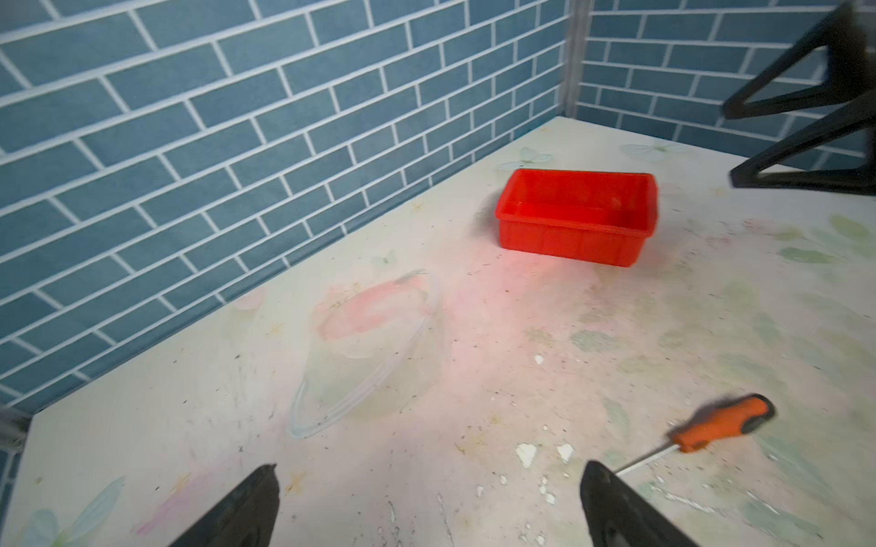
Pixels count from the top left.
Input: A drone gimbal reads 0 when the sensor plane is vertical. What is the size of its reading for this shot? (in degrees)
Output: 43°.
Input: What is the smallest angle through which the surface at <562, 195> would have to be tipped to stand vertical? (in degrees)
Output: 3°.
